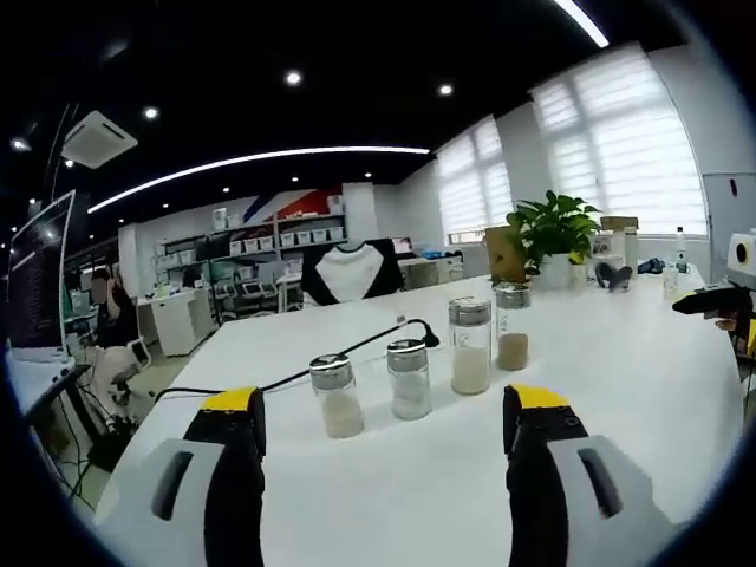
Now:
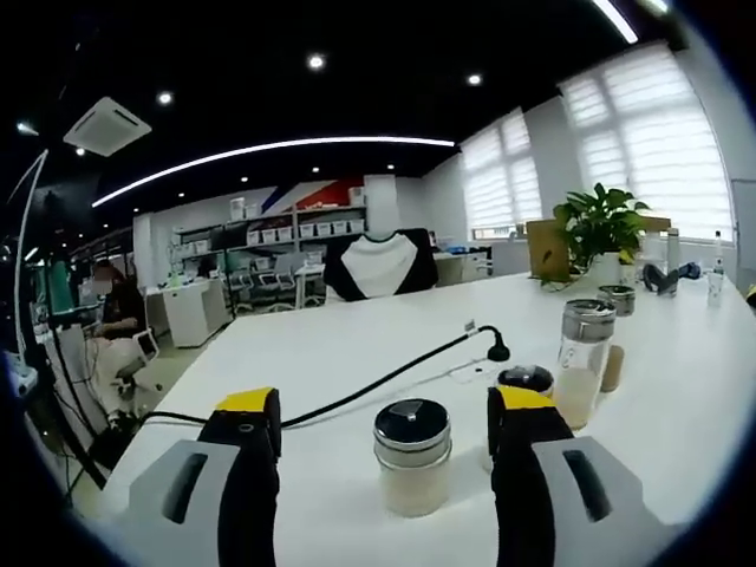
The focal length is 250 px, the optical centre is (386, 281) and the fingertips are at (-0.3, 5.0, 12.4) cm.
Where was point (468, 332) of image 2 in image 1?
[399, 324]
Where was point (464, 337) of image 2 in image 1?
[395, 328]
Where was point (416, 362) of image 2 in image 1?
[354, 347]
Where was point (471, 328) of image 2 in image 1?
[402, 321]
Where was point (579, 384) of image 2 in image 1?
[473, 362]
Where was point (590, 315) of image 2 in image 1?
[466, 307]
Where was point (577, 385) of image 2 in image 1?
[471, 362]
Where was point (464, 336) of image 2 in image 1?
[395, 327]
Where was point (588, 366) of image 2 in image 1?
[483, 347]
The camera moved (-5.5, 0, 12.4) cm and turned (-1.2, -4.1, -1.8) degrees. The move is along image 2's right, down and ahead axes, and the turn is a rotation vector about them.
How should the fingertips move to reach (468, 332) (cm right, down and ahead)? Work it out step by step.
Same point in image 1: (399, 324)
Lens distortion: too large to triangulate
Depth ≈ 32.0 cm
Right of the camera ≈ 11.1 cm
Down from the camera ≈ 6.9 cm
Offset = (right, down, depth) - fingertips = (11.1, 6.9, 32.0) - (-0.3, 5.0, 12.4) = (11.4, 1.9, 19.6) cm
Between the fingers? no
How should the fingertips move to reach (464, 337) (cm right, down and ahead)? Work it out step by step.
Same point in image 1: (395, 328)
Lens distortion: too large to triangulate
Depth ≈ 31.8 cm
Right of the camera ≈ 10.6 cm
Down from the camera ≈ 7.5 cm
Offset = (right, down, depth) - fingertips = (10.6, 7.5, 31.8) - (-0.3, 5.0, 12.4) = (10.9, 2.5, 19.4) cm
Between the fingers? no
